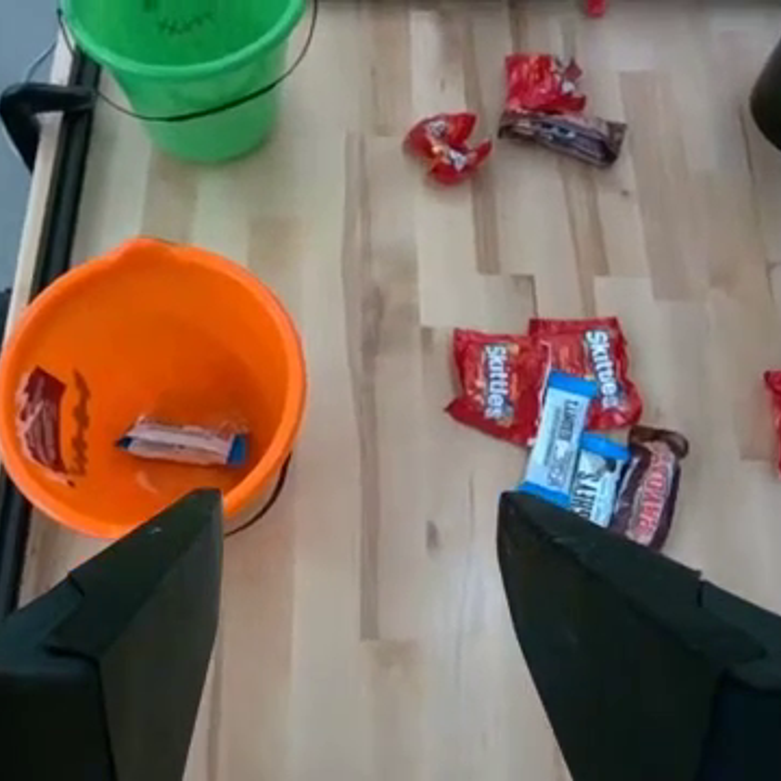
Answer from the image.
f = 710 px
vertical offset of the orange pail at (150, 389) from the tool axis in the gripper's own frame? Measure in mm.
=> Move the gripper 107 millimeters down.
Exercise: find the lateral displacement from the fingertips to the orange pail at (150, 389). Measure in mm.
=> Best guess: 115 millimeters to the left.
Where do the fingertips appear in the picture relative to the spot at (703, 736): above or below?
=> In the picture, the fingertips are above the spot at (703, 736).
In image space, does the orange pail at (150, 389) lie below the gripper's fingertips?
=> No.
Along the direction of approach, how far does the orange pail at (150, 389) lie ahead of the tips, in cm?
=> It's 36.7 centimeters.
